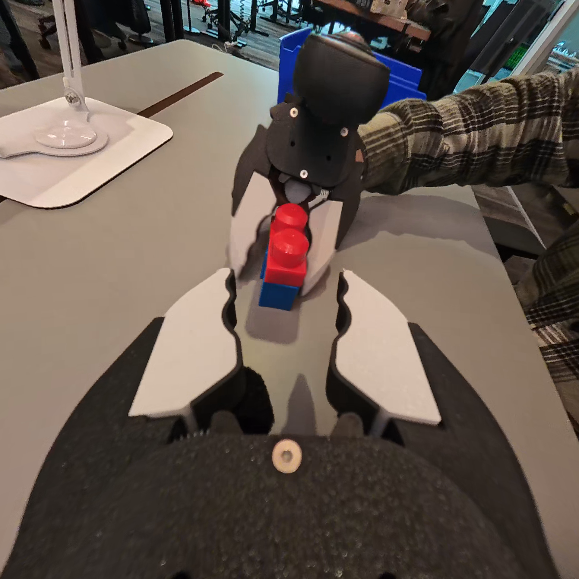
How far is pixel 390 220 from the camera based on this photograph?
35.9 cm

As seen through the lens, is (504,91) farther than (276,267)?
Yes

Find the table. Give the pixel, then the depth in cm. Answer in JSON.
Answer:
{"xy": [125, 250], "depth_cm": 23.3}

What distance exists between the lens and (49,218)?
0.770 feet

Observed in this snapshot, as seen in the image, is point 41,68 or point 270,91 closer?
point 270,91

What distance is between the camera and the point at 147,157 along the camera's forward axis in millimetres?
322

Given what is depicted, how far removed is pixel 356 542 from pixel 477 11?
7.604 feet

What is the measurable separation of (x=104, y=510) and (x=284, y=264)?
155 mm

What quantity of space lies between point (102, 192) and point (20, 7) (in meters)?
4.26

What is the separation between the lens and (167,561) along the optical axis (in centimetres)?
3.7

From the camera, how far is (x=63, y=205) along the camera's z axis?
243mm

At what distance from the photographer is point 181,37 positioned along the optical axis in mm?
2537

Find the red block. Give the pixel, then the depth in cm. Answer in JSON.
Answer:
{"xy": [285, 266], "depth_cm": 18.4}

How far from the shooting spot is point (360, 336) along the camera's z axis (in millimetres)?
84

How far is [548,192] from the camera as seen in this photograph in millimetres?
2533

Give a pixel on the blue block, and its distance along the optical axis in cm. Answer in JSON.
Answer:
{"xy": [277, 296], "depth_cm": 21.3}

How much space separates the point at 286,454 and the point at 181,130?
464mm

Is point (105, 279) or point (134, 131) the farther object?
point (134, 131)

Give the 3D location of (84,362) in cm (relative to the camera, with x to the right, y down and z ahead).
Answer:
(-14.6, 5.2, 17.2)

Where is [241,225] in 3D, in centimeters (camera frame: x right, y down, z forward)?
(-4.1, -5.5, 20.9)
